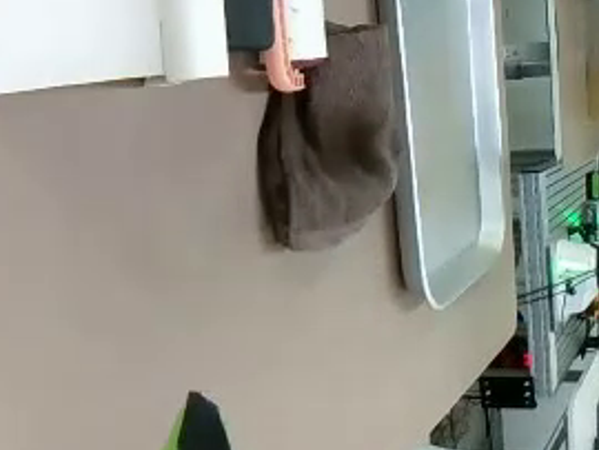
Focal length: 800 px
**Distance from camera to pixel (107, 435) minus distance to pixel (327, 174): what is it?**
About -6.5 inches

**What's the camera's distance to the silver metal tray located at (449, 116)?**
About 34.1 inches

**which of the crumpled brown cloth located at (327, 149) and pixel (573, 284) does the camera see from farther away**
Pixel (573, 284)

